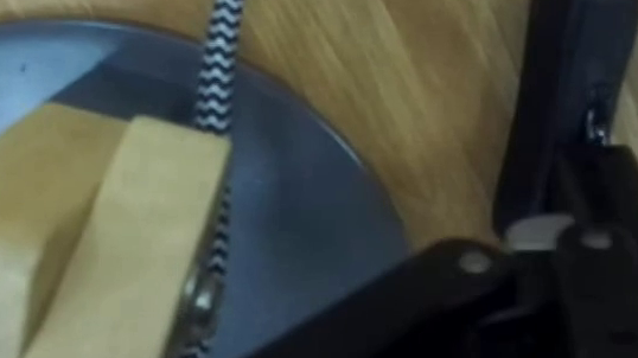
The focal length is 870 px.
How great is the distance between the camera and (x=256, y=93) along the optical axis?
17.5 cm

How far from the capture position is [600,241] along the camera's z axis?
12.3 centimetres

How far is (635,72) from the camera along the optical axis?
176 millimetres

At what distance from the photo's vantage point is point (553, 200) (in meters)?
0.165

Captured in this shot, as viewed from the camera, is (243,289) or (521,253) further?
(243,289)

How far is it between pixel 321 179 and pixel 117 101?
4.3 cm

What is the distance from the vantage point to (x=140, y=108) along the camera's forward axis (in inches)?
6.95

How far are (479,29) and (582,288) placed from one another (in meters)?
0.081

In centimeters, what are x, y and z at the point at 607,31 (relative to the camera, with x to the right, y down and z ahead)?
(5.4, -2.7, 15.6)

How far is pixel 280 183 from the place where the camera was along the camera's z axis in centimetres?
18.0

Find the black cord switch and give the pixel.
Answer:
[566,62]

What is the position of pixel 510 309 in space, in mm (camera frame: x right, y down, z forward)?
(26, 18, 120)

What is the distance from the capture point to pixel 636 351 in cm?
9.2

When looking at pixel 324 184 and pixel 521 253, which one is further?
pixel 324 184

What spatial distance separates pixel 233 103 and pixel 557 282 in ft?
0.275

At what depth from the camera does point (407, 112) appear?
0.595 ft

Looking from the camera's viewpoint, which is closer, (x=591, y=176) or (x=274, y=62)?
(x=591, y=176)

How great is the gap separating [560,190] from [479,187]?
3.4 centimetres
